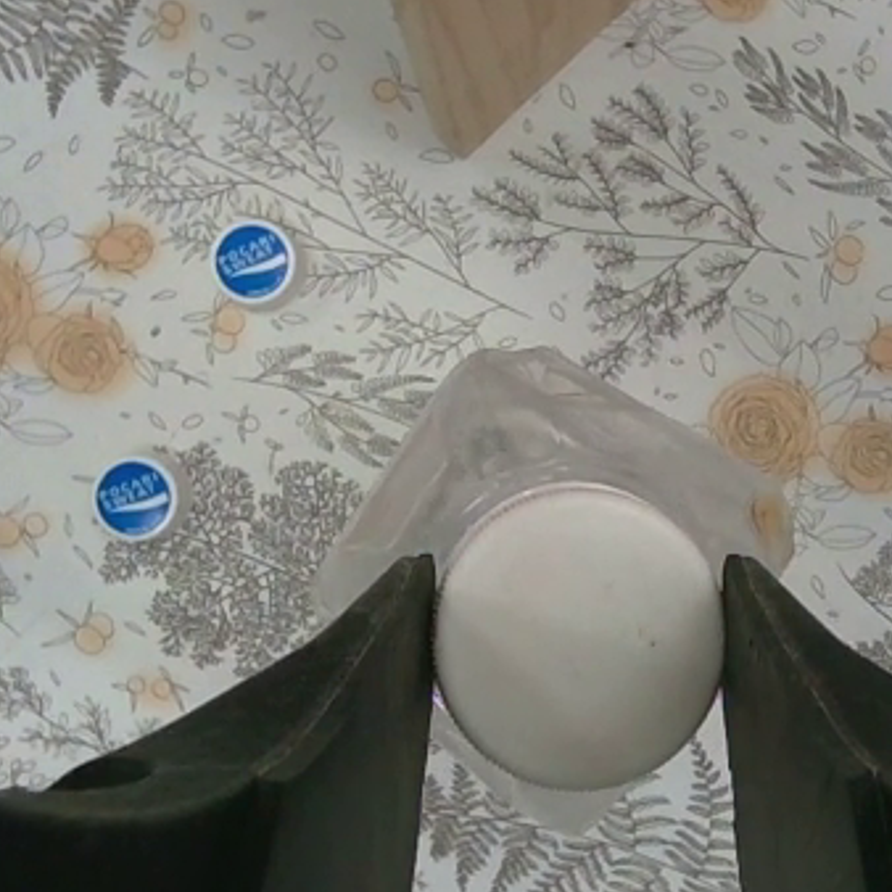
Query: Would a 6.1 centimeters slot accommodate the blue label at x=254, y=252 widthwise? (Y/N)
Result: Y.
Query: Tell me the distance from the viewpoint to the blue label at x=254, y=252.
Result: Somewhere near 35 centimeters.
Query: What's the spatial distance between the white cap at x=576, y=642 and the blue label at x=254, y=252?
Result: It comes to 25 centimeters.
